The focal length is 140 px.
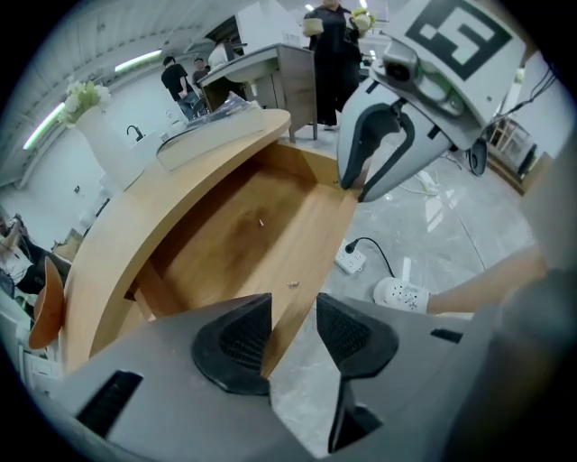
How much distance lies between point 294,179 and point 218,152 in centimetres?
15.3

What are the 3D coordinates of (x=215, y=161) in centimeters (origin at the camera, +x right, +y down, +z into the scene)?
(-10.0, -8.8, 15.3)

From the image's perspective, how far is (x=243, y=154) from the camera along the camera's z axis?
0.162 metres

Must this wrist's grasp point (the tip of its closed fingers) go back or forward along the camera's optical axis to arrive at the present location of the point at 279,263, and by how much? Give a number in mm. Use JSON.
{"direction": "forward", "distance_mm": 82}

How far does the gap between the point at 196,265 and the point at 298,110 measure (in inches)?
40.85

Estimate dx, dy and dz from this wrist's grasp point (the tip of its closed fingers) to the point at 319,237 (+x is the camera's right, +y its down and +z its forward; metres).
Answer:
(0.035, -0.040, 0.096)

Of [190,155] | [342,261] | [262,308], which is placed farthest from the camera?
[342,261]

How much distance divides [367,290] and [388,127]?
0.508 m

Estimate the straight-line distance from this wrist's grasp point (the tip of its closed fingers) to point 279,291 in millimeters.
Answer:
74

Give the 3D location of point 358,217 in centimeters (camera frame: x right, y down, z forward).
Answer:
(32.2, -5.7, 62.0)

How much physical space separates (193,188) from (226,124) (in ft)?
0.399

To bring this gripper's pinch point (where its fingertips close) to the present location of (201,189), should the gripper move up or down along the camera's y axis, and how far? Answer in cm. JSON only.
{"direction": "up", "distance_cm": 9.8}

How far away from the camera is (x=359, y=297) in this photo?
43.6 cm

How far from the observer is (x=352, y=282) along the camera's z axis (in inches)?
18.28

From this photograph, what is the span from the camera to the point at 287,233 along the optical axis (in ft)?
0.702

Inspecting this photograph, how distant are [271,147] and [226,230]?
0.187m

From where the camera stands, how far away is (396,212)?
0.600 meters

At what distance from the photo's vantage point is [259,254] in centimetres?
20.0

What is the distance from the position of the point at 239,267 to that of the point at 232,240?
4.8 cm

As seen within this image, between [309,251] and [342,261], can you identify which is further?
[342,261]

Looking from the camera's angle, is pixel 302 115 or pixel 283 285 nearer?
pixel 283 285

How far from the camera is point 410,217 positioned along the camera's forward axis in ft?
1.884

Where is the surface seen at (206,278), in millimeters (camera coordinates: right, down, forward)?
(-131, 76, 182)

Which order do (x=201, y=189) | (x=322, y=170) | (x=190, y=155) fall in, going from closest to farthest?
(x=201, y=189) → (x=190, y=155) → (x=322, y=170)

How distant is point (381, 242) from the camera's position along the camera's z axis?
1.749 feet

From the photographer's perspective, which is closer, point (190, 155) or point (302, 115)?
point (190, 155)

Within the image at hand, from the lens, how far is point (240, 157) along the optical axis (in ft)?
0.522
